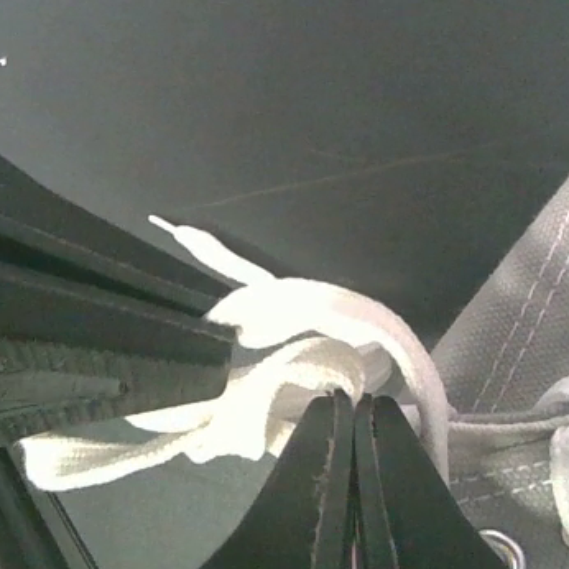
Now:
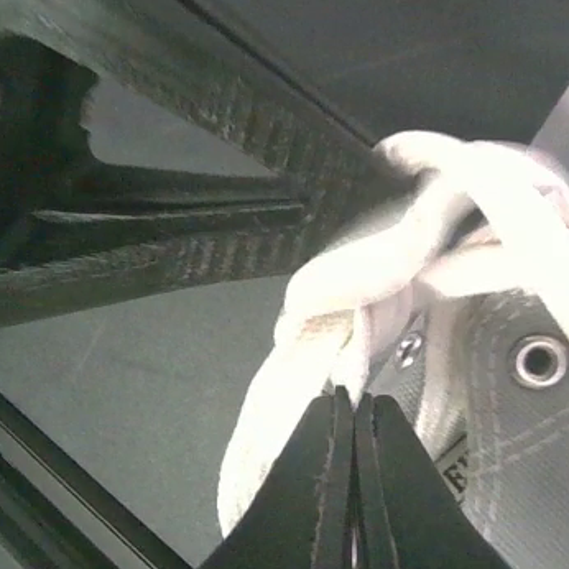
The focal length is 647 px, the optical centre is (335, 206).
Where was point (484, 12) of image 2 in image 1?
[487, 118]
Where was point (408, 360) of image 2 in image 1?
hidden
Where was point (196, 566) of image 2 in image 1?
on the gripper
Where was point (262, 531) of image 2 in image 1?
on the gripper
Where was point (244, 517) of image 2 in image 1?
on the gripper
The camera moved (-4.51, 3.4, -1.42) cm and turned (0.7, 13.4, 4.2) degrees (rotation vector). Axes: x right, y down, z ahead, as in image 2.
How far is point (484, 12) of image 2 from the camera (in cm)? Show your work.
In image 1: (487, 118)
Lens distortion: small
Without the rotation = (487, 118) rotated by (-0.7, -13.4, -4.2) degrees = (327, 123)
Parallax in x = 327 − 484 = -157 px
Pixels from centre = 327 − 335 = -8 px
Depth = (focal length × move right − pixels from centre × move ahead) / parallax = (647 × (-4.51) − (-8) × (-1.42)) / (-157) = (-2917.97 − 11.36) / (-157) = -2929.33 / (-157) = 18.7 cm
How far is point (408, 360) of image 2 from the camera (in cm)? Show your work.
In image 1: hidden, so can't triangulate
Depth by eye ≈ 11.4 cm
